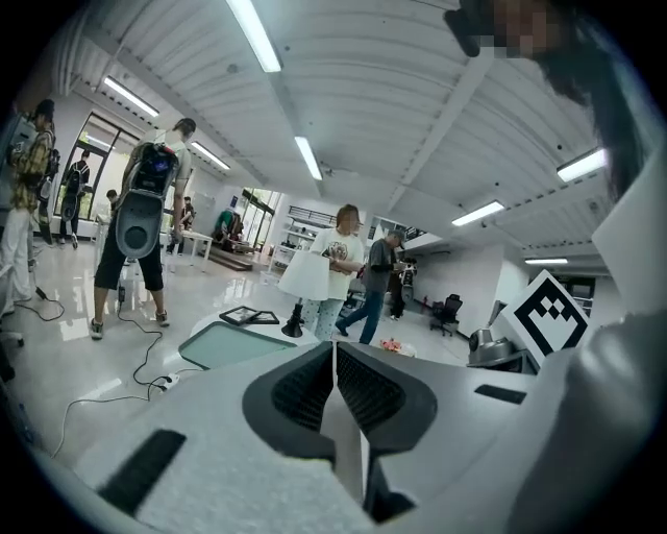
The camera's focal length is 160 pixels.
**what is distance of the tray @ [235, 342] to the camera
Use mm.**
~438 mm.

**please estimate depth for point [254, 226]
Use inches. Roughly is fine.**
~177 in.

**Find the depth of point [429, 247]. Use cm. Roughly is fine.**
~478 cm.

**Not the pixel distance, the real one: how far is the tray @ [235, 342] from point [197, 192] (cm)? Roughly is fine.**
~495 cm.

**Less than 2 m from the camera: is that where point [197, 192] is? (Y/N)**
N.

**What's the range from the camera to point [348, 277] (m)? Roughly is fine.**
~1.34 m.

